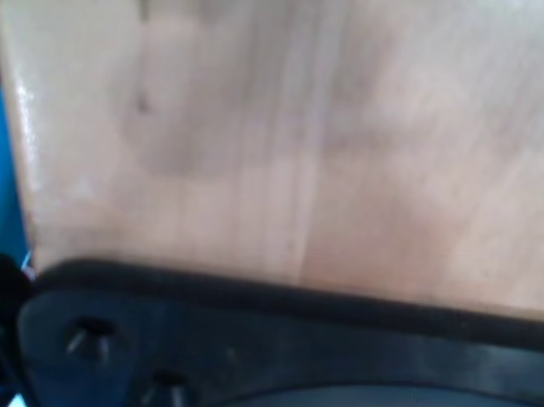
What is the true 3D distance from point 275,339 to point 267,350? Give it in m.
0.003 m.
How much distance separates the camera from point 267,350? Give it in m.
0.140 m.
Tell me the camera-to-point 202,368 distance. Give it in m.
0.145 m.
